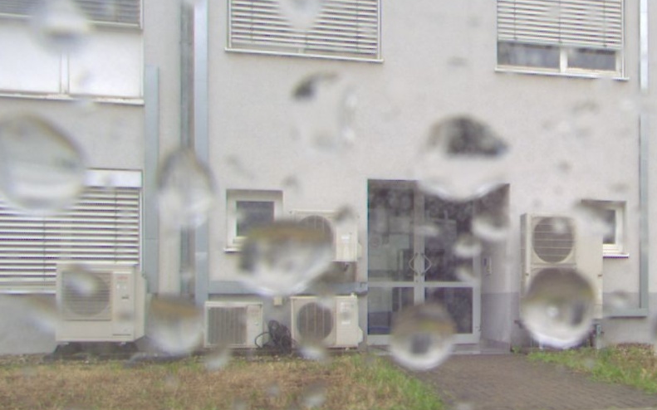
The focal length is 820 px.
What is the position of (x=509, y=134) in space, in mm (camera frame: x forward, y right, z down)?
(10867, 2424, -931)

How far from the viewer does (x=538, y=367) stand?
8.47 metres

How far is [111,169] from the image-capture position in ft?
34.7

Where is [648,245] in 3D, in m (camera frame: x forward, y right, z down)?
(10.72, 4.39, 0.49)

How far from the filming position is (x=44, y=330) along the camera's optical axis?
10307 mm

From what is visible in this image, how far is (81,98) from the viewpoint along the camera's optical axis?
10.8 m

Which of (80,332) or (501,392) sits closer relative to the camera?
(501,392)

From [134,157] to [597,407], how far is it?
6.81 m

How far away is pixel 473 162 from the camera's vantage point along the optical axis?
1082cm

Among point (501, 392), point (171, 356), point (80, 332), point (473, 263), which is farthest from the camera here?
point (473, 263)

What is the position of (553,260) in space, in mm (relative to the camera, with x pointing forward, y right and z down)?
(10233, 2888, 656)

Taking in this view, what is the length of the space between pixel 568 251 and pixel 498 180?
4.38 feet

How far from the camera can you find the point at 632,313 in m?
10.7

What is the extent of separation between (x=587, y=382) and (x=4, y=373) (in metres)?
5.47

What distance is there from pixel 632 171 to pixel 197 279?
19.5 ft

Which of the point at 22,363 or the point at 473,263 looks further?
the point at 473,263

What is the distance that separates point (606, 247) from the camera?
10.8 metres

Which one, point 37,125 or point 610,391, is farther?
point 37,125

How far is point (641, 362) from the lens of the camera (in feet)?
28.1

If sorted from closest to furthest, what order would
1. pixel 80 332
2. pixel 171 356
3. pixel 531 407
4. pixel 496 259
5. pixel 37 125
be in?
pixel 531 407, pixel 171 356, pixel 80 332, pixel 37 125, pixel 496 259

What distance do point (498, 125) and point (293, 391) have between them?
18.4ft

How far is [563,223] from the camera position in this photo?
1024 cm

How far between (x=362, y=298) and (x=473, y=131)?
8.50ft
